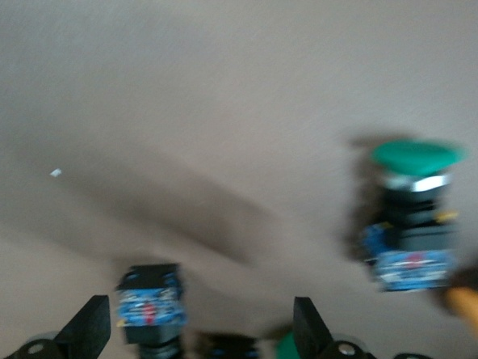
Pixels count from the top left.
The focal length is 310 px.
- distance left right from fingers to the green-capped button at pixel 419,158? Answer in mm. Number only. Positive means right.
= +101
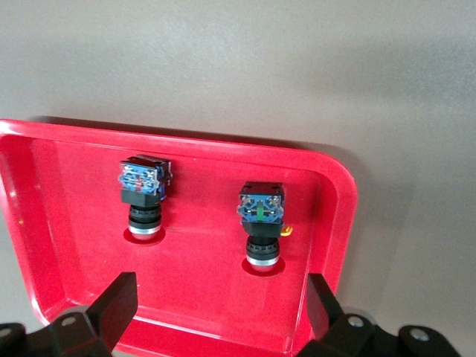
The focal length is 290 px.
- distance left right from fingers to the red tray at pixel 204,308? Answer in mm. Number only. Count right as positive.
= -30
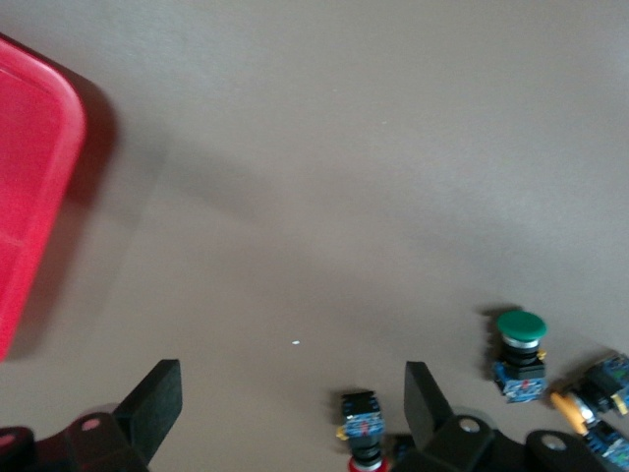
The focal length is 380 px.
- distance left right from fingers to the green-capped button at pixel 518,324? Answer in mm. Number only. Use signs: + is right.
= +182
